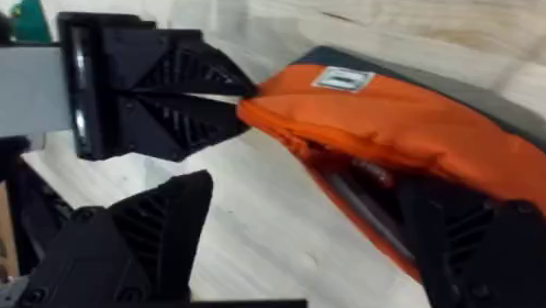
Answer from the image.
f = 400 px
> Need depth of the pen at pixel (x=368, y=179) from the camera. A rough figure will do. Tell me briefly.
I'd estimate 8 inches.
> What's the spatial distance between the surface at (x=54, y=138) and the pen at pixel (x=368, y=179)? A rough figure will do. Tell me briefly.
~29 inches
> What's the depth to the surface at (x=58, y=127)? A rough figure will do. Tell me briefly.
The depth is 11 inches.
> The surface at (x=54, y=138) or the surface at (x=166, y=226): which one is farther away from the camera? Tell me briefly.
That's the surface at (x=54, y=138).
